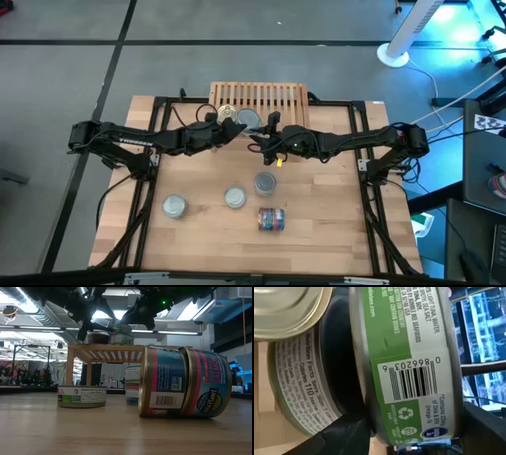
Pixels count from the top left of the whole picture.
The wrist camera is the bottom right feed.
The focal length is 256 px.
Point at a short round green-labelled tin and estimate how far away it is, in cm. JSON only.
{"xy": [400, 352], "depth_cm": 8.7}
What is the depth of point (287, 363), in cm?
11.7
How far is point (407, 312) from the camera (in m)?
0.089
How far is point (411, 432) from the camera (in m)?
0.097
